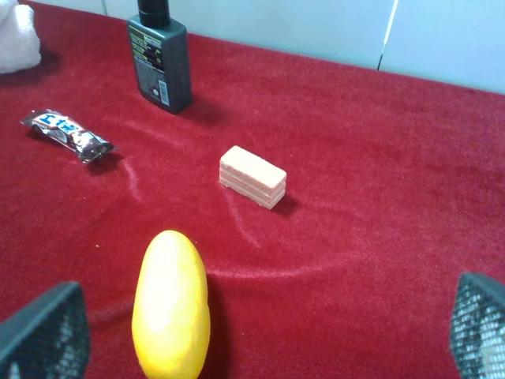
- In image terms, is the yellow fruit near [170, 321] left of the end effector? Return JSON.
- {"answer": true}
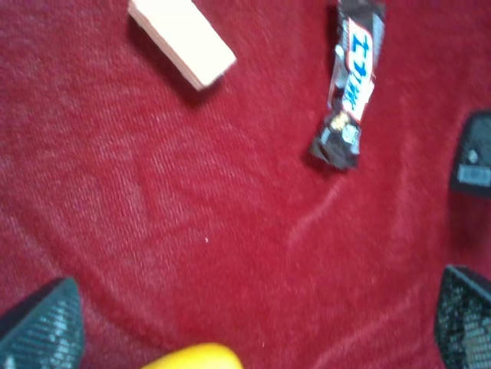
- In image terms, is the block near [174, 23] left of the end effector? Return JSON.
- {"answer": true}
